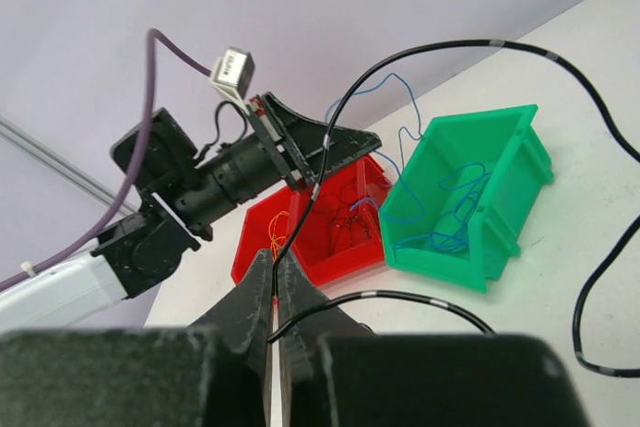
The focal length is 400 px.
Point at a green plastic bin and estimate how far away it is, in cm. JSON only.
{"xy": [483, 143], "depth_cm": 44.6}
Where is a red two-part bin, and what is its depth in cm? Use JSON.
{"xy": [323, 244], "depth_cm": 58.7}
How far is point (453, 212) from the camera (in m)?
0.467
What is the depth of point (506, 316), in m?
0.359
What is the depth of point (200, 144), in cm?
86.2
